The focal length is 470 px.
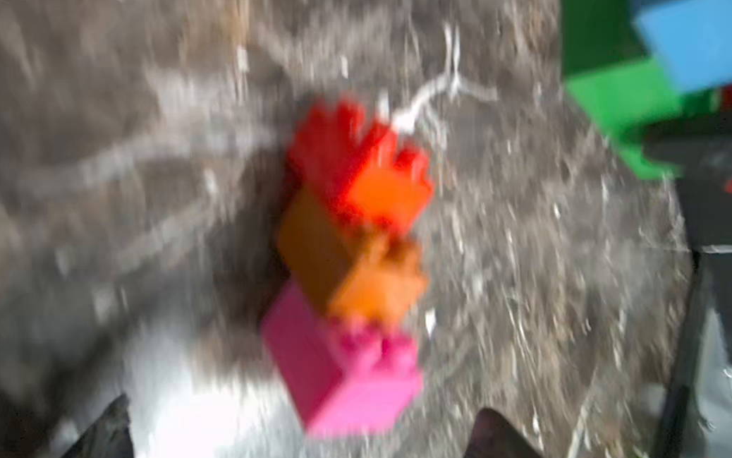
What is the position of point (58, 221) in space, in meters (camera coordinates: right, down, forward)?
(-0.069, -0.001, 0.097)

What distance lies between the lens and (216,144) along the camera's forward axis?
0.128 m

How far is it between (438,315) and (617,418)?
24.1 cm

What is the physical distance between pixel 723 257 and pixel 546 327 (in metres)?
0.493

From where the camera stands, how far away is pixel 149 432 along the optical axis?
115mm

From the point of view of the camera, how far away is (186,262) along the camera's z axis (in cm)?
12.2

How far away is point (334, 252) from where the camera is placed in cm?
12.8

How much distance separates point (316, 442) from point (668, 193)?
52.9cm

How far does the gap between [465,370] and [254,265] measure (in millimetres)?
127

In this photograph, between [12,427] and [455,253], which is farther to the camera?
[455,253]

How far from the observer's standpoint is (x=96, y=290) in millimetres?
104

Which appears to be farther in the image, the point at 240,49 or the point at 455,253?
the point at 455,253

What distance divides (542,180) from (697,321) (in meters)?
0.398

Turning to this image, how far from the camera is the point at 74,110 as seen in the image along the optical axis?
98 millimetres

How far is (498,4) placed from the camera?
271mm

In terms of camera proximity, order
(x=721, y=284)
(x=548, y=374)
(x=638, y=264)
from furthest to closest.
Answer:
1. (x=721, y=284)
2. (x=638, y=264)
3. (x=548, y=374)

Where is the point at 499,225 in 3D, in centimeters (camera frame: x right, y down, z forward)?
(6.5, -0.4, 26.0)

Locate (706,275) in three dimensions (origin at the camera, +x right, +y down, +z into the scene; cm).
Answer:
(40.3, 4.5, 66.6)

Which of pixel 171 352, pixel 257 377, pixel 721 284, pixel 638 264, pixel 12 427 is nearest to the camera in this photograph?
pixel 12 427

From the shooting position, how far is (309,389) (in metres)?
0.124

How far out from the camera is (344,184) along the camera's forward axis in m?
0.129

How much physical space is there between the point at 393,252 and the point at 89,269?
7.7 cm
